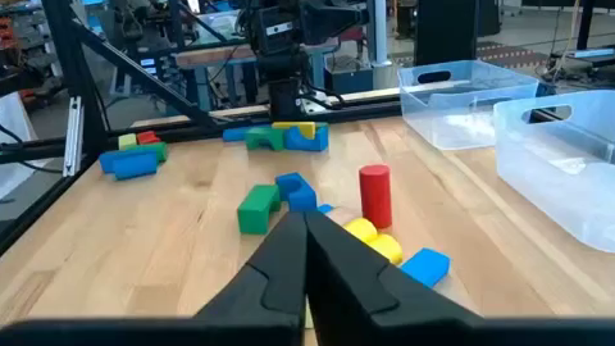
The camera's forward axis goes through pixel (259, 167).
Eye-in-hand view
Along the camera's axes (x forward, y left, z up), how many mm is the red cylinder from the gripper's fingertips in x, in y, and in z? Make each value positive if it lies on that axis's positive side of the fingertips. Answer: 289, -101, 10
